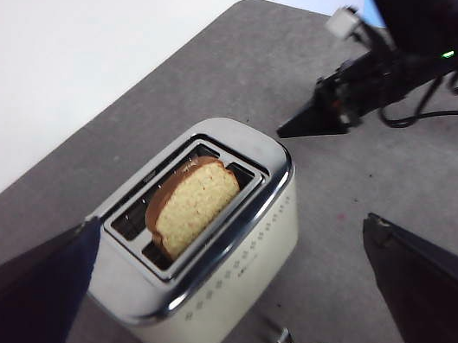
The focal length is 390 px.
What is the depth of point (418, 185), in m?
0.600
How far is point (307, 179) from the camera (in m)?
0.639
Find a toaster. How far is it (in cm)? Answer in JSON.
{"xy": [235, 262], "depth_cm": 39.8}
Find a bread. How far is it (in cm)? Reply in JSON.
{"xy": [193, 205], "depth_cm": 39.6}
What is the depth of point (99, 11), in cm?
73.0
